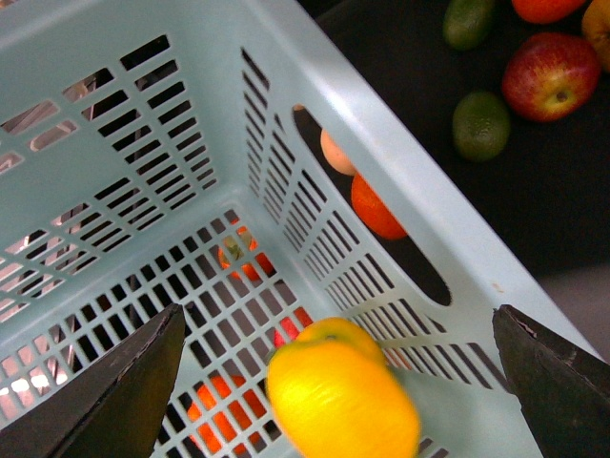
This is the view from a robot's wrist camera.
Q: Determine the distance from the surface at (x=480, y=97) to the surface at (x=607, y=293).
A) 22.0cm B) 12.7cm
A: A) 22.0cm
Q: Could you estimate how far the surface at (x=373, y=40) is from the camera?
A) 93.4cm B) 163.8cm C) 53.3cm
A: C) 53.3cm
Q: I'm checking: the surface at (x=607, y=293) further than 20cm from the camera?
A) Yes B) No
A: A) Yes
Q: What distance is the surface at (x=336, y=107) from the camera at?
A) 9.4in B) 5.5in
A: B) 5.5in
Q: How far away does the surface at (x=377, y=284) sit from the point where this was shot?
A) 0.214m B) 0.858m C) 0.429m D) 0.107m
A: A) 0.214m
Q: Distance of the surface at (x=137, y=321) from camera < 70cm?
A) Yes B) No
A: A) Yes
